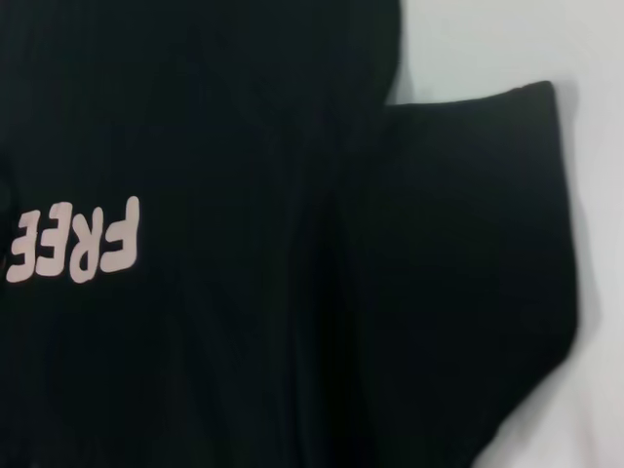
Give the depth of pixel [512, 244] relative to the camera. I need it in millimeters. 246
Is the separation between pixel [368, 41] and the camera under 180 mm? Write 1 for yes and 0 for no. 0
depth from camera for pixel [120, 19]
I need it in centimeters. 44.9
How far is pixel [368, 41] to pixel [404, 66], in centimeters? 2.8
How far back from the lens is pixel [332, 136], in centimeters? 31.0
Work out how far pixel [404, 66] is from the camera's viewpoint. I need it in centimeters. 29.8
